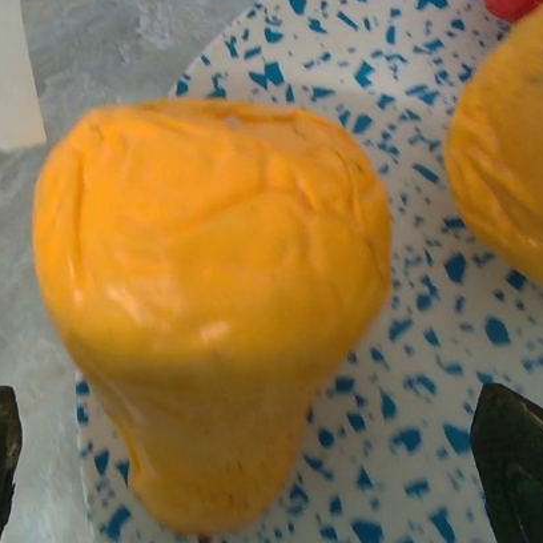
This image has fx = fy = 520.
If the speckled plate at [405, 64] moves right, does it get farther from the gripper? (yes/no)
Yes.
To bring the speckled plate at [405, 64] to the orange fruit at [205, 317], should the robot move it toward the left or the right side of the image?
Left.
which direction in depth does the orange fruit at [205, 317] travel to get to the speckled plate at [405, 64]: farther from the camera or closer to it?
Farther.
